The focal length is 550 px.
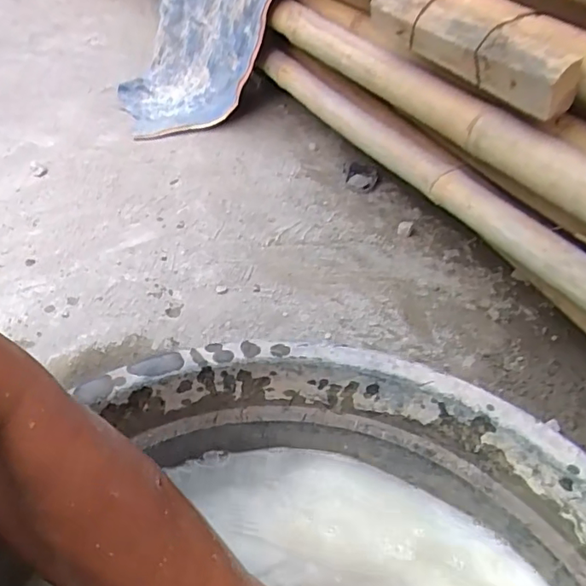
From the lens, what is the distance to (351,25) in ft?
2.999

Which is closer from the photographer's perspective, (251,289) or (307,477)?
(307,477)

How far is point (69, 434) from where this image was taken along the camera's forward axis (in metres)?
0.265

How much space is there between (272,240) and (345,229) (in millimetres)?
126

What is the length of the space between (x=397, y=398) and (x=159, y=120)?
0.996 metres

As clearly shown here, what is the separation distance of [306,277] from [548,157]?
38.0cm

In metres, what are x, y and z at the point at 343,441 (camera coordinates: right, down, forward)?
(0.044, 0.130, 0.479)

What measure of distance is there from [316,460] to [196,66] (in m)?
1.052

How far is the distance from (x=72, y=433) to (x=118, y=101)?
122.7cm

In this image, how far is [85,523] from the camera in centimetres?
26.5

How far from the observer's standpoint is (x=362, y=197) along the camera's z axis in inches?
40.46

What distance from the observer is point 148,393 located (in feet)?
1.409

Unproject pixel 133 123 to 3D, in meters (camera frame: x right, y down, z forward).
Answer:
(-0.362, -0.382, 1.251)

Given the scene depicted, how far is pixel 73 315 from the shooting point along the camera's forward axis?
2.639 ft

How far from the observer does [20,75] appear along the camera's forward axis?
4.908ft

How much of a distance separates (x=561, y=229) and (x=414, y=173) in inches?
8.10

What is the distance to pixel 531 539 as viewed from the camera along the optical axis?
1.370ft

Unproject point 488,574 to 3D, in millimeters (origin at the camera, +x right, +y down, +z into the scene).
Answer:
(150, 216, 423)

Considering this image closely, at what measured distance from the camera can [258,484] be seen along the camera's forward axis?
47.2 cm

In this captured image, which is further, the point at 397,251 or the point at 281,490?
the point at 397,251

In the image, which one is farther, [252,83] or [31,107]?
[31,107]

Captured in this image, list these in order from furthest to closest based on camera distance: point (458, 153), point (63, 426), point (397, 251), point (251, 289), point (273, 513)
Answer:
point (397, 251) → point (251, 289) → point (458, 153) → point (273, 513) → point (63, 426)

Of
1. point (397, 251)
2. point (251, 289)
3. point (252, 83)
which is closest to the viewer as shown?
point (251, 289)
